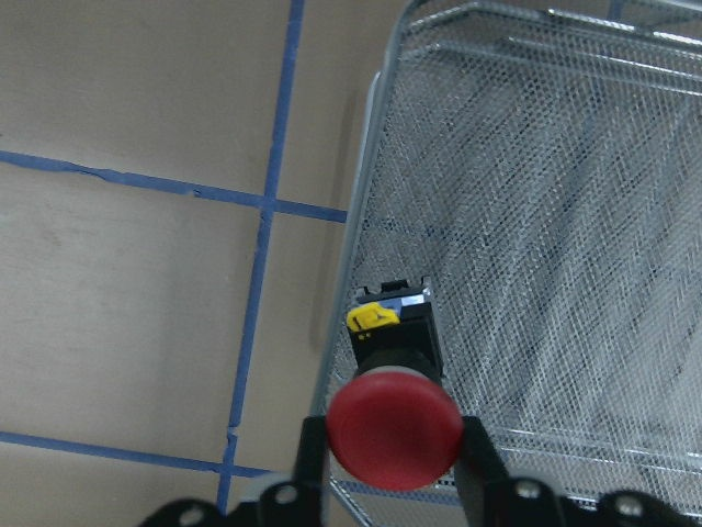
### How much farther from the viewer is the spot at (65, 177) than the spot at (509, 489) in m? Digits only.
0.283

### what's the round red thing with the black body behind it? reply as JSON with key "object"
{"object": "push button"}

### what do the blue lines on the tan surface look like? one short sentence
They cross each other to form a grid.

### Depth to the button at pixel (395, 432), please. (Unit: m) Digits only.
0.140

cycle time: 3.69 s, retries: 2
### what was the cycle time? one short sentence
The cycle time was 3.69 s.

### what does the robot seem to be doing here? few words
picking or placing a push button

### Report the point-to-point distance between the button at pixel (395, 432) and the spot at (196, 474). (Unit: m) Digits only.
0.375

